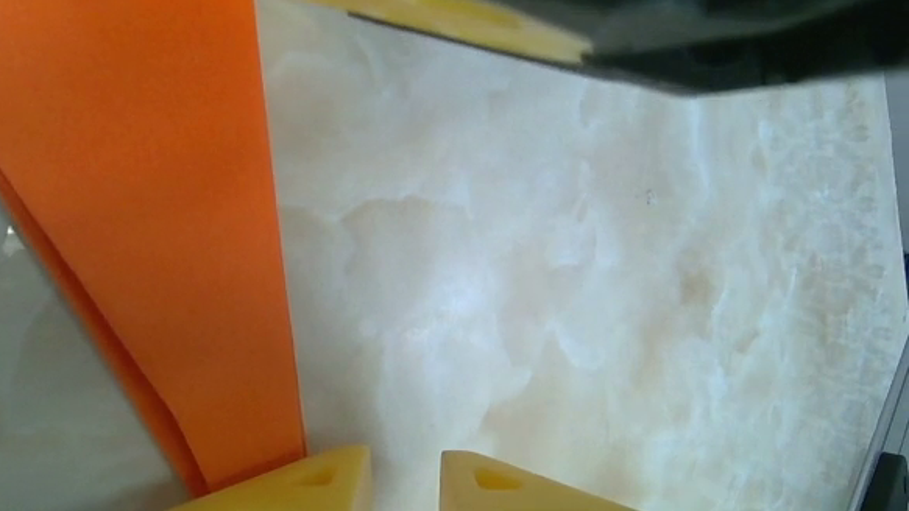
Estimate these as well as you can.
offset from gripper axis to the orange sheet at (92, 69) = 3.7 cm to the left / 6.0 cm up
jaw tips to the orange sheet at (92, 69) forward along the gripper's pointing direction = 0.5 cm
